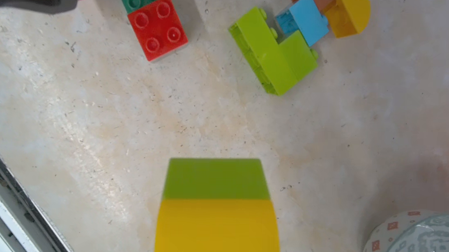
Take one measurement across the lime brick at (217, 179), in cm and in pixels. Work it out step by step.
Real size: about 3.2 cm
Endpoints: (165, 179), (265, 179)
Size in pixels = 265 - 165 = 100 px
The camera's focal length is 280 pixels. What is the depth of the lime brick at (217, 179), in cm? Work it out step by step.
Distance = focal length * real size / size in pixels = 280 * 3.2 / 100 = 9.0 cm
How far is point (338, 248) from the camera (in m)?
0.287
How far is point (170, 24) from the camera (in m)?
0.191
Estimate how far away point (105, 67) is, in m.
0.225
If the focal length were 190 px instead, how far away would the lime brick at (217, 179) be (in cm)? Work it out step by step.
Distance = focal length * real size / size in pixels = 190 * 3.2 / 100 = 6.1 cm
